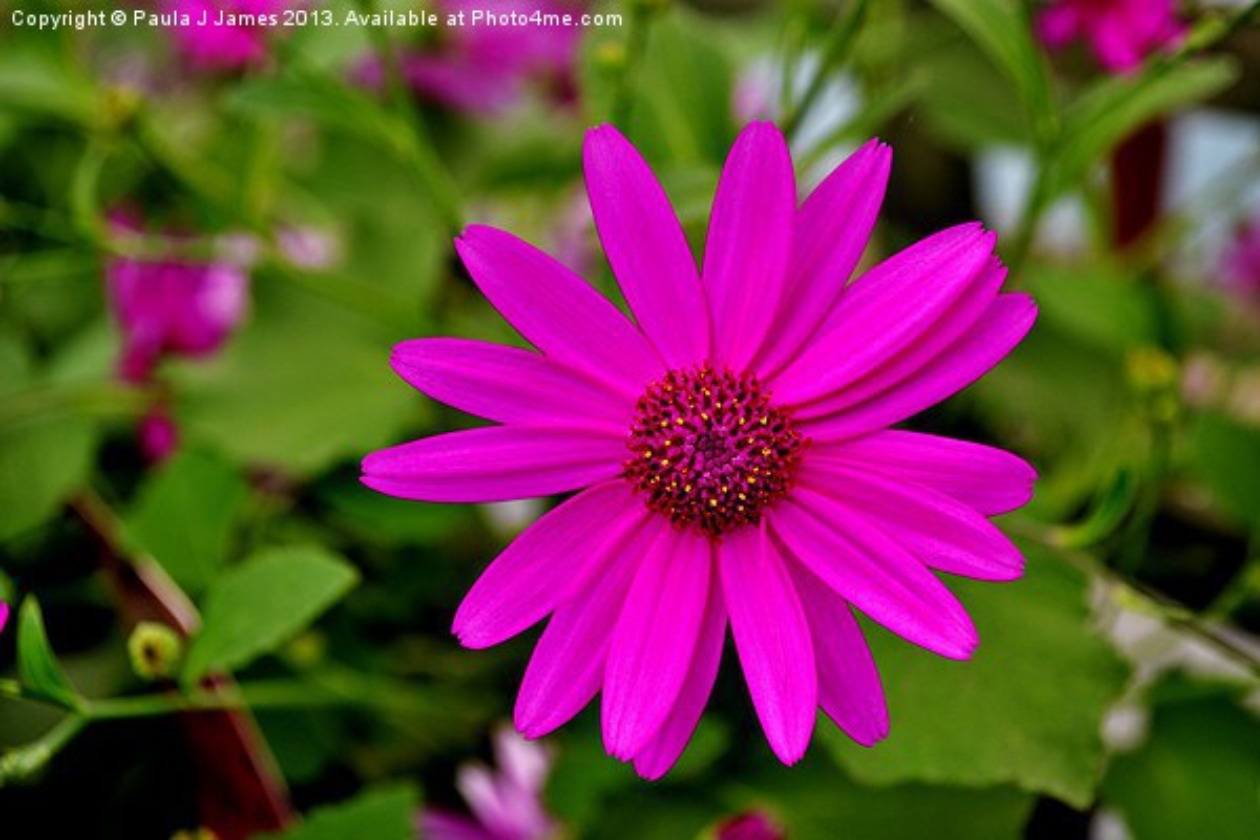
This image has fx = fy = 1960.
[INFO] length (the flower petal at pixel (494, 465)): 2.0 cm
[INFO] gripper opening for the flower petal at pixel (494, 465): 0.6 cm
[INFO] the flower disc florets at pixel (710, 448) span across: 1.4 cm
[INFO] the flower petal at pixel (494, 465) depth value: 15.1 cm
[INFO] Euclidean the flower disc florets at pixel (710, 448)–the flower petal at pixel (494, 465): 2.5 cm
